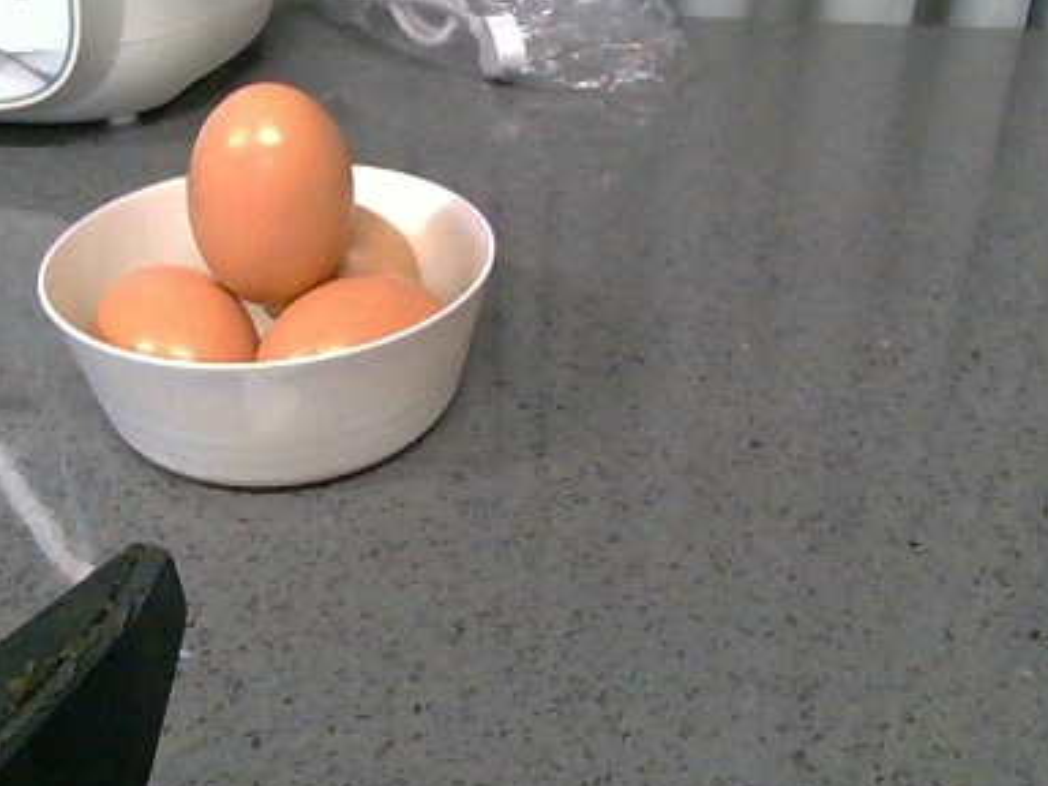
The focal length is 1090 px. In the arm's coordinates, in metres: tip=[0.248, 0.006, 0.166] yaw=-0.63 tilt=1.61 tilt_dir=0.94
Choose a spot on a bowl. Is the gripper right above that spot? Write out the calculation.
Bowl: pixel (282, 418)
Spot straight below the gripper: below the image
Offset right in the image ~ -0.064 m
Offset up in the image ~ 0.137 m
Image right, in the arm's axes = (cos(yaw), sin(yaw)) = (cos(-0.63), sin(-0.63)) = (0.808, -0.589)
Image up, in the arm's axes = (-sin(yaw), cos(yaw)) = (0.589, 0.808)
Move = offset right * image right + offset up * image up = -0.064 * (0.808, -0.589) + 0.137 * (0.589, 0.808) = (0.029, 0.148) m
New position = tip + move = (0.248, 0.006) + (0.029, 0.148) = (0.277, 0.154) m
Distance to move = sqrt(0.029**2 + 0.148**2) = 0.151 m
Lined up (within 0.02 m)? 0.151 >= 0.02, so no
